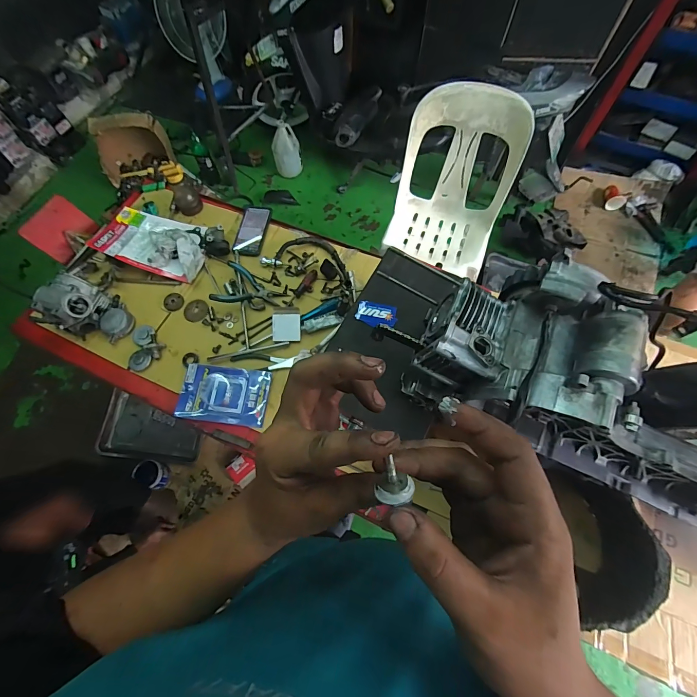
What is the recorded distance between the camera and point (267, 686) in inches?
7.14

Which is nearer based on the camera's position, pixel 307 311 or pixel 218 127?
pixel 307 311

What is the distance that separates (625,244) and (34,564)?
2.590 m

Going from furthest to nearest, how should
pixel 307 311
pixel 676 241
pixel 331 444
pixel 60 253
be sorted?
pixel 676 241
pixel 60 253
pixel 307 311
pixel 331 444

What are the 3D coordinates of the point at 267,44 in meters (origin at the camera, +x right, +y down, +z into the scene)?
(-0.414, -1.523, 1.736)

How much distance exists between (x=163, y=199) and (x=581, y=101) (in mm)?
2074

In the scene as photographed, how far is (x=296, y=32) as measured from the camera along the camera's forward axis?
1.603m

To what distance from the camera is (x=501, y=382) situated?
437mm

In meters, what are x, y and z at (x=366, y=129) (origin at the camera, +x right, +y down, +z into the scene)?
(0.091, -1.196, 1.904)

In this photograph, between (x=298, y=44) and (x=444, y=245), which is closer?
(x=444, y=245)

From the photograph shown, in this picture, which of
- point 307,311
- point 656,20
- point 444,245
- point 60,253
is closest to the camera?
point 307,311

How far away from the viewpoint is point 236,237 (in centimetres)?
96.7

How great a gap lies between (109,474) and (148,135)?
2.056 metres

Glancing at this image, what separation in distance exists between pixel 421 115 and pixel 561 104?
0.678 meters

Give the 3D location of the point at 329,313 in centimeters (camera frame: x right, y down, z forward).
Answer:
(-4.9, -8.6, 85.1)

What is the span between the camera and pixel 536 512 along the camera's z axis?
0.577ft

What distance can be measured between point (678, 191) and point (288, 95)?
86.52 inches

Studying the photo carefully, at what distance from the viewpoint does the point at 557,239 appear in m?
1.698

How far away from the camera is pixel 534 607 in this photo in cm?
16.3

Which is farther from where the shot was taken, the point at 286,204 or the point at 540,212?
the point at 286,204

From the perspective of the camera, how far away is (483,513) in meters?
0.200

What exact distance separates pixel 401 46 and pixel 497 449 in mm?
2596

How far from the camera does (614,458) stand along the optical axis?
522mm
